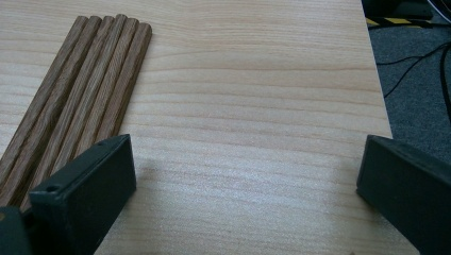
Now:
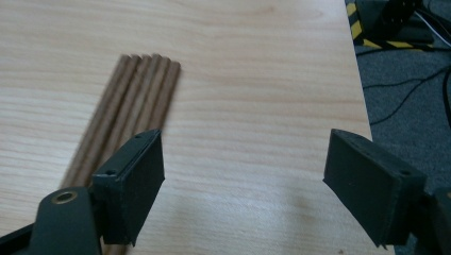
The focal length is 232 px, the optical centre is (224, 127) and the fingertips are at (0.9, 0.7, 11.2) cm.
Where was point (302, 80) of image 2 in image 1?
[301, 44]
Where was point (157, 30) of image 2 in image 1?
out of view
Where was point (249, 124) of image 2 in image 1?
[236, 98]
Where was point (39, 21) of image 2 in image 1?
out of view
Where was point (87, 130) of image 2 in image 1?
[31, 109]
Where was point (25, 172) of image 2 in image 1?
out of view
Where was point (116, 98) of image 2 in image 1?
[69, 68]
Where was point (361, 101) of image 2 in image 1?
[372, 67]
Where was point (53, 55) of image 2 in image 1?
out of view
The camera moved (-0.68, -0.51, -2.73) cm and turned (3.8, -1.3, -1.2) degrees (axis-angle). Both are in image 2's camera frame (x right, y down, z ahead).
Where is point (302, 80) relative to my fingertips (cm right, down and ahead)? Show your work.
Same point in image 1: (301, 44)
Lens distortion: small
Corrected for the turn = (301, 44) rotated by (-3.8, 1.3, 1.2) degrees = (307, 62)
Parallax in y = 62 - 80 = -18 px
Pixels from centre = 62 - 127 = -65 px
Depth = (focal length * move down - pixels from centre * move ahead) / parallax = (232 * (-0.51) - (-65) * (-2.73)) / (-18) = (-118.32 - 177.45) / (-18) = -295.77 / (-18) = 16.4 cm
Right of the camera = (x - centre x) * depth / focal length = (302 - 224) * 16.4 / 232 = 5.5 cm
Down from the camera = (y - centre y) * depth / focal length = (80 - 127) * 16.4 / 232 = -3.3 cm
From the fingertips = (right, down, depth) - fingertips = (5.5, -3.3, 16.4) - (0.9, 0.7, 11.2) = (4.6, -4.0, 5.2) cm
Would closing now pinch that exact spot? no
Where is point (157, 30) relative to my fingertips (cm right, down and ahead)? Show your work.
Same point in image 1: out of view, so can't triangulate
Estimated depth: about 19.2 cm
Right of the camera = (x - centre x) * depth / focal length = (157 - 224) * 19.2 / 232 = -5.5 cm
Down from the camera = (y - centre y) * depth / focal length = (30 - 127) * 19.2 / 232 = -8.0 cm
From the fingertips = (right, down, depth) - fingertips = (-5.5, -8.0, 19.2) - (0.9, 0.7, 11.2) = (-6.4, -8.7, 8.0) cm
Would closing now pinch that exact spot? no
